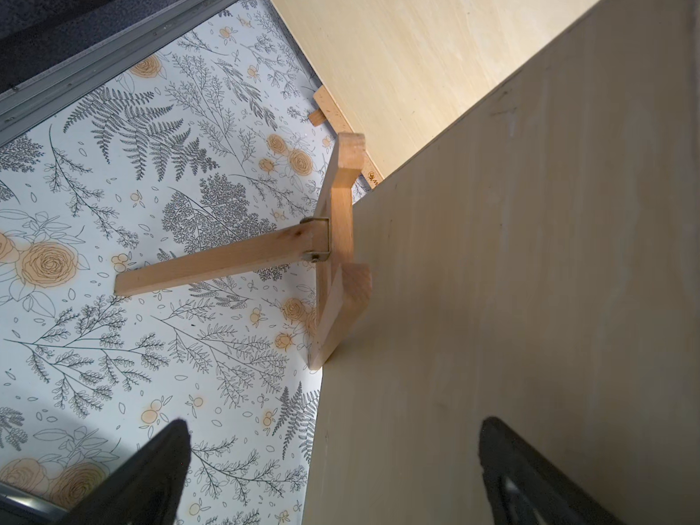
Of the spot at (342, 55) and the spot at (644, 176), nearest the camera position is the spot at (644, 176).
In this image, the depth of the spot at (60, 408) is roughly 239 millimeters.
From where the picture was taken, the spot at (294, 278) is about 394 millimeters away.
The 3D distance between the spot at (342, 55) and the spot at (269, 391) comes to 416 millimeters.
